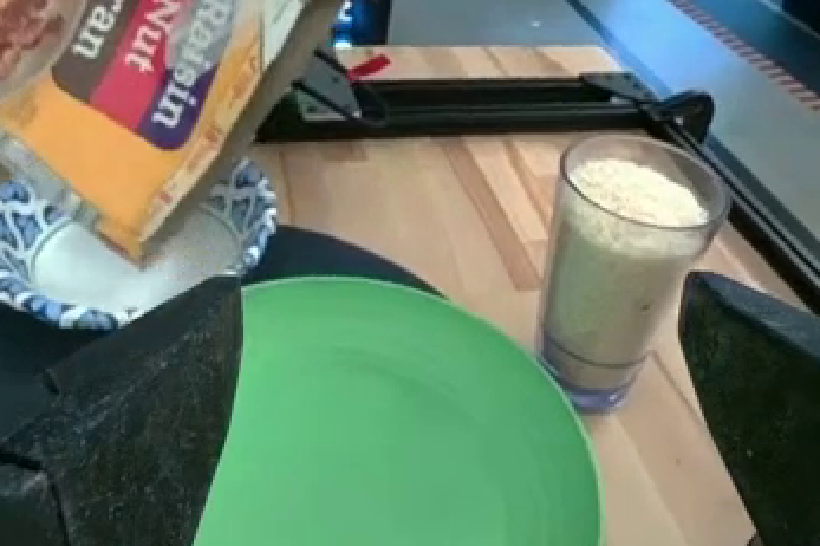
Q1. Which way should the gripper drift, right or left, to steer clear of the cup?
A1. left

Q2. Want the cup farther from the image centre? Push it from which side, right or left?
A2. left

